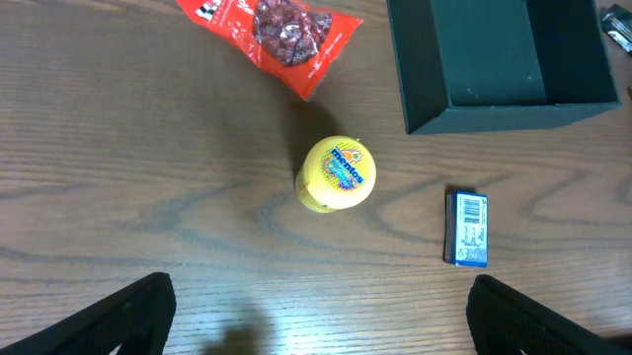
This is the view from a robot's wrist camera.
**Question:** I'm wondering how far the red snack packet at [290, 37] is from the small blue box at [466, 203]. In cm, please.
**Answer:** ~24.7 centimetres

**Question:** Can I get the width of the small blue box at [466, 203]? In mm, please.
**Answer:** ~41 millimetres

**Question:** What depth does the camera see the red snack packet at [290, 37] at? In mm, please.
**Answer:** ~320 millimetres

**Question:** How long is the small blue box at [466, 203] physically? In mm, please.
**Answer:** ~75 millimetres

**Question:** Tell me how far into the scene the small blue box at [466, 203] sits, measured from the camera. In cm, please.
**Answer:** ~33.3 centimetres

